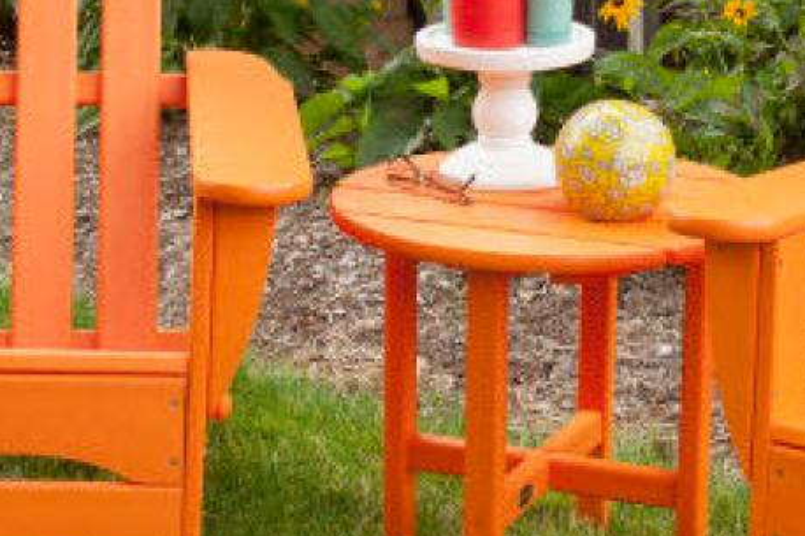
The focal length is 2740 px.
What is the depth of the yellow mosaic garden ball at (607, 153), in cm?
317.4
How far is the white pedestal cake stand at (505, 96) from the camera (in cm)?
338.3
